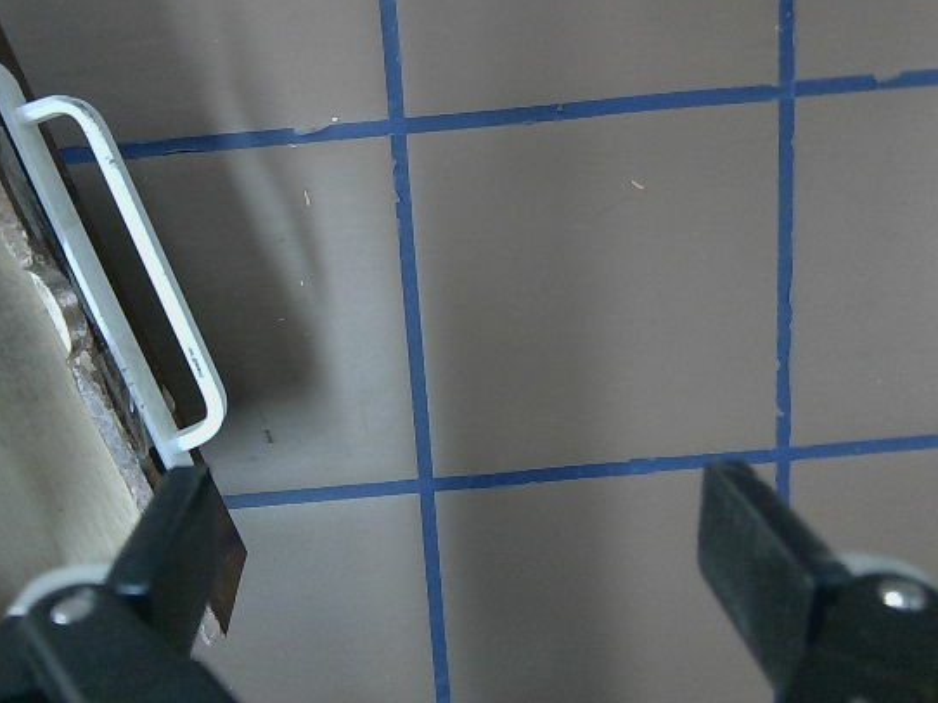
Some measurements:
Side to side, the width of the handle @ (21, 115) is about 4 centimetres.
The real-world length of the handle @ (21, 115) comes to approximately 16 centimetres.
The handle @ (21, 115) is at a depth of 34 centimetres.
